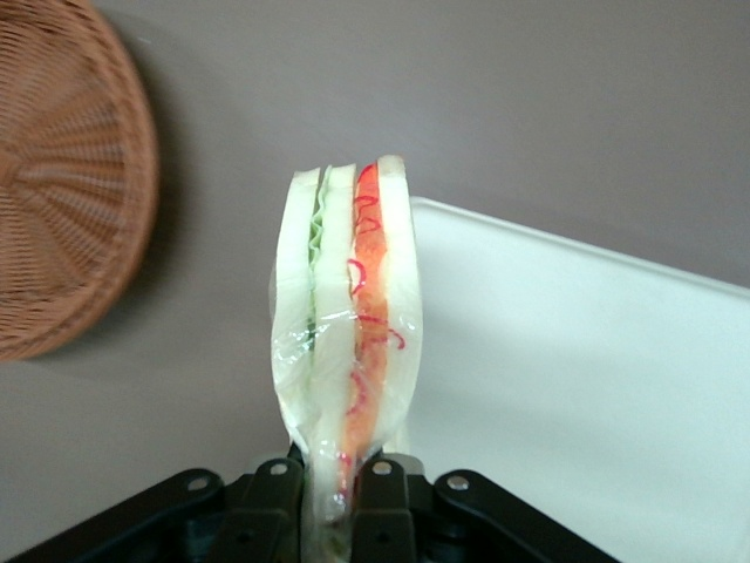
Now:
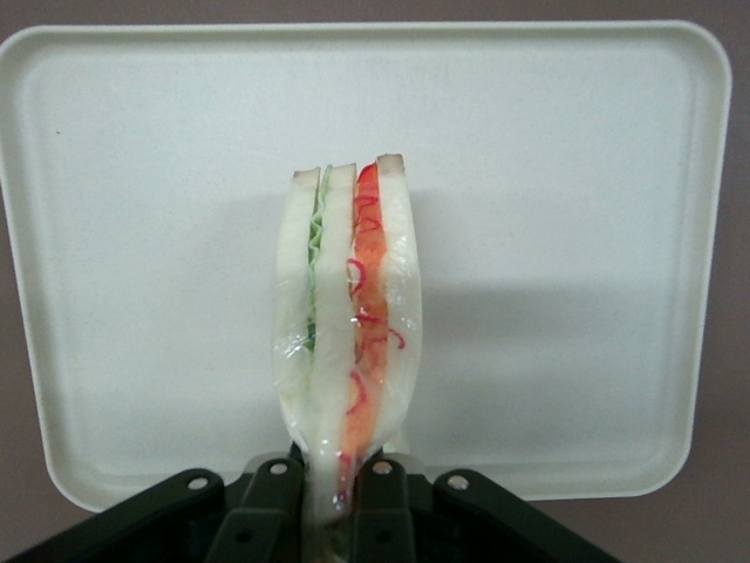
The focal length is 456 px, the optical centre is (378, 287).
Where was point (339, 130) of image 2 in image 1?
[582, 308]
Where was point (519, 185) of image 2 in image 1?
[688, 378]
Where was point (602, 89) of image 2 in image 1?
out of view
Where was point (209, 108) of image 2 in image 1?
[503, 269]
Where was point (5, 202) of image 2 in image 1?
hidden
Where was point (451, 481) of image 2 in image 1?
on the gripper
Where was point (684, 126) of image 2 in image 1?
out of view
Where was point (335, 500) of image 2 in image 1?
moved
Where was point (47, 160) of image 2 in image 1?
hidden
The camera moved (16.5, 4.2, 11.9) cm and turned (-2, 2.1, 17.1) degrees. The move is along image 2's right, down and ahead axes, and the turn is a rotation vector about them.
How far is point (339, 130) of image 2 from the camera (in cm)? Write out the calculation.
In image 1: (582, 308)
Lens distortion: small
With the camera's turn undone = (582, 308) rotated by (2, -2.1, -17.1) degrees = (558, 235)
Shift in x = 558 − 339 = 219 px
Pixels from centre = 558 − 378 = 180 px
Depth = (focal length × move right − pixels from centre × move ahead) / shift = (456 × 16.5 − 180 × 11.9) / 219 = (7524 − 2142) / 219 = 5382 / 219 = 24.6 cm
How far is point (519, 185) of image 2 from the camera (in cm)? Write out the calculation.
In image 1: (688, 378)
Lens distortion: small
With the camera's turn undone = (688, 378) rotated by (2, -2.1, -17.1) degrees = (674, 270)
Shift in x = 674 − 519 = 155 px
Pixels from centre = 674 − 378 = 296 px
Depth = (focal length × move right − pixels from centre × move ahead) / shift = (456 × 16.5 − 296 × 11.9) / 155 = (7524 − 3522.4) / 155 = 4001.6 / 155 = 25.8 cm
